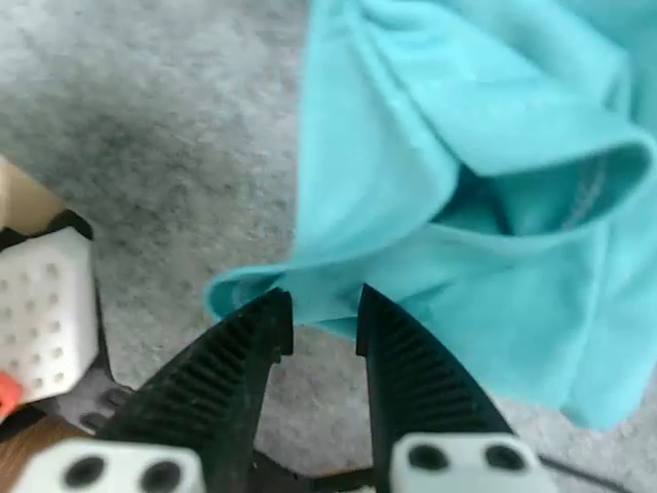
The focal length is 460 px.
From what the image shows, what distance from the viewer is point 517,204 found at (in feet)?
0.448

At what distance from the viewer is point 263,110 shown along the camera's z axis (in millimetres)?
140

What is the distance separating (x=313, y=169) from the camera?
0.144 meters

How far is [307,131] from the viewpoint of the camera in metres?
0.141

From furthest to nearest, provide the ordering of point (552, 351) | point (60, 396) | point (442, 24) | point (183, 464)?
point (60, 396)
point (552, 351)
point (442, 24)
point (183, 464)

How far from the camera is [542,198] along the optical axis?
0.443 ft

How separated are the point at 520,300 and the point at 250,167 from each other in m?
0.097

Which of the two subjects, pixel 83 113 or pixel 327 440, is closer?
pixel 83 113

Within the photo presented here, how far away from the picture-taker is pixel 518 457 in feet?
0.250

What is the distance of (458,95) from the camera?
12.5cm

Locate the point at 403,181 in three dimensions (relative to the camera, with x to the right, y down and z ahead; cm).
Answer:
(2.4, -1.7, 13.6)

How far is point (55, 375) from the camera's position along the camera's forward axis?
0.545 feet

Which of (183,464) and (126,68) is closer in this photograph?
(183,464)

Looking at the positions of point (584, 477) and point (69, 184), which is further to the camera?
point (584, 477)

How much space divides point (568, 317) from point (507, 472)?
0.092 meters

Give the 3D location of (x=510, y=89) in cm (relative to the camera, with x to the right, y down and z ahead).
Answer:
(5.0, -4.0, 12.4)

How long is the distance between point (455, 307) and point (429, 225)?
0.108ft

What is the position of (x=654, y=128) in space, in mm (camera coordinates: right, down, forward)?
(89, -30, 125)

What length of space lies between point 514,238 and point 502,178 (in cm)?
1.9

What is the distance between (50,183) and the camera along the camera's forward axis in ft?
0.508

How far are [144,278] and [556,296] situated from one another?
0.140 meters

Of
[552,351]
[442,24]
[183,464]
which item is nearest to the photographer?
[183,464]

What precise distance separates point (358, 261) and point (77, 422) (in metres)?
0.145
